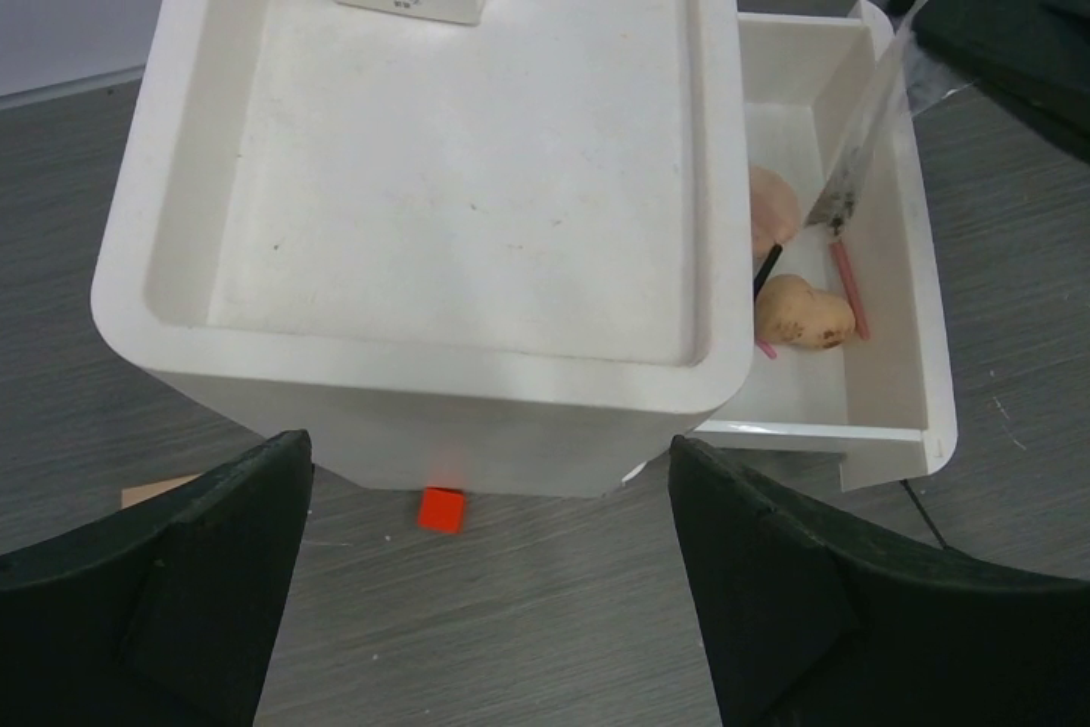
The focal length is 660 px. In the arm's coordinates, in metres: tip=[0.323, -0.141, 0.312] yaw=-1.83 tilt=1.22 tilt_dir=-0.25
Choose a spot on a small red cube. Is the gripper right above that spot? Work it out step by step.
Small red cube: pixel (444, 500)
Spot straight below the gripper: (501, 547)
Gap right in the picture ≈ -0.035 m
Gap up in the picture ≈ 0.027 m
Picture right, in the arm's axes = (cos(yaw), sin(yaw)) = (cos(-1.83), sin(-1.83)) = (-0.256, -0.967)
Picture up, in the arm's axes = (-sin(yaw), cos(yaw)) = (0.967, -0.256)
Move = gap right * picture right + gap up * picture up = -0.035 * (-0.256, -0.967) + 0.027 * (0.967, -0.256) = (0.035, 0.027) m
Target = tip + move = (0.323, -0.141) + (0.035, 0.027) = (0.358, -0.114) m
Length of the move = sqrt(0.035^2 + 0.027^2) = 0.044 m
Lined up (within 0.02 m)? 0.044 >= 0.02, so no
